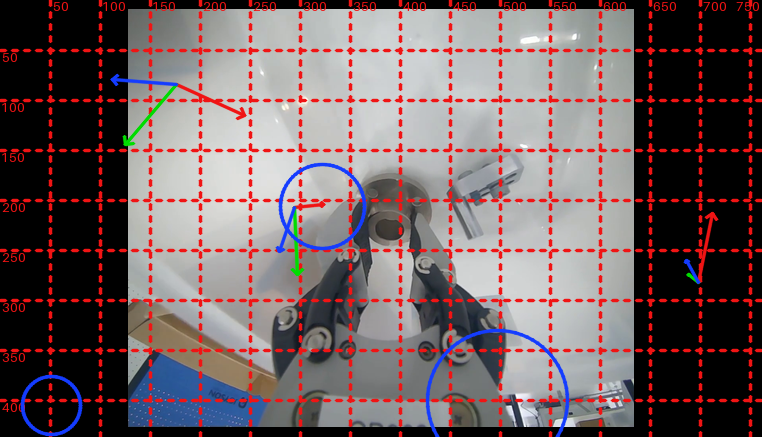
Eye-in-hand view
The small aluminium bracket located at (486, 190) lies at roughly 11.5 cm from the camera.
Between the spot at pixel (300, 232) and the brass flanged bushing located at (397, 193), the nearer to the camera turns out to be the brass flanged bushing located at (397, 193).
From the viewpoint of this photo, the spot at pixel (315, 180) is 13.4 cm away.
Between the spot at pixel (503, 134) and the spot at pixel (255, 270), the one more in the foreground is the spot at pixel (503, 134).
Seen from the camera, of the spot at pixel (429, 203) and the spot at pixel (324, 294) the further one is the spot at pixel (429, 203).
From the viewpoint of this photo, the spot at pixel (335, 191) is 13.9 cm away.
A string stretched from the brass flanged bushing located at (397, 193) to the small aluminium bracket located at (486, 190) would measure 5.5 cm.
